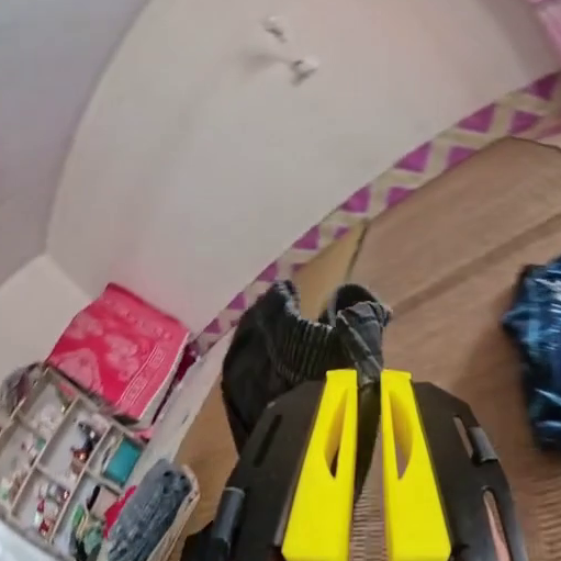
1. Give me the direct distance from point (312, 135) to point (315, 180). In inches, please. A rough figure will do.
Approximately 14 in
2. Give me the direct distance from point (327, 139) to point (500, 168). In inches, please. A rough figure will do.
Approximately 54 in
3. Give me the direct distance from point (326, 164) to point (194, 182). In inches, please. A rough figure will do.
Approximately 47 in
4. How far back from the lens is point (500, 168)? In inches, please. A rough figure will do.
Approximately 51 in
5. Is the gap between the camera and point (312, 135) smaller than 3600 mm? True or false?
True
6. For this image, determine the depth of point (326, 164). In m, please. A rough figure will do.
Approximately 2.44 m
